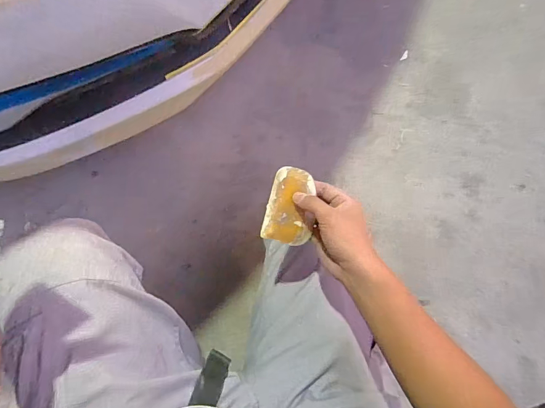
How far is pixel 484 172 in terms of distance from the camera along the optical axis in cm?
79.3

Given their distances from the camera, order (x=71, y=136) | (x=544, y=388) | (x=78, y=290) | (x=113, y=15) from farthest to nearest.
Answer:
(x=544, y=388) > (x=71, y=136) > (x=113, y=15) > (x=78, y=290)

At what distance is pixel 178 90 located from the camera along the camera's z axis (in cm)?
67.2

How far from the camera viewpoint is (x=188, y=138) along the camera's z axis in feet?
2.803

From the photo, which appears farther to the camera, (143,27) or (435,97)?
(435,97)

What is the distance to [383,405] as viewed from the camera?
492 millimetres

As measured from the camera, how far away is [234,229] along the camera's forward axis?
0.842 metres

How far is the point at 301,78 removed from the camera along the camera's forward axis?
84.5cm

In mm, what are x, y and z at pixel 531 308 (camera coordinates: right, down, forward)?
(567, 228, 770)

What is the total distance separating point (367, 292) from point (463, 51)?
29.00 inches

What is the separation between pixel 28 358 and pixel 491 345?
813mm

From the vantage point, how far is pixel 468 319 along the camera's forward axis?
2.512 ft

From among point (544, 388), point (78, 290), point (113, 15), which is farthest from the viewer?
point (544, 388)

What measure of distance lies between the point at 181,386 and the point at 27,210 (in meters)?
0.605

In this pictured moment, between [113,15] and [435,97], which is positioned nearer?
[113,15]

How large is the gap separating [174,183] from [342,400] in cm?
59.7

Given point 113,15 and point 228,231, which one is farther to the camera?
point 228,231

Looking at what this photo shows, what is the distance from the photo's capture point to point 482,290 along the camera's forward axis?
0.806 metres

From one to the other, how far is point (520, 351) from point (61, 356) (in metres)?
0.850

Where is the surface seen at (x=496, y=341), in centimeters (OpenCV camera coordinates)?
(47.2, 29.1, 74.2)

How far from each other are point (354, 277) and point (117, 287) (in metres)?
0.285

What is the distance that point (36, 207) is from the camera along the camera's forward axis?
0.830 m

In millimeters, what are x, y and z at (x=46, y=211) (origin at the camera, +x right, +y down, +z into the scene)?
(-502, 17, 833)
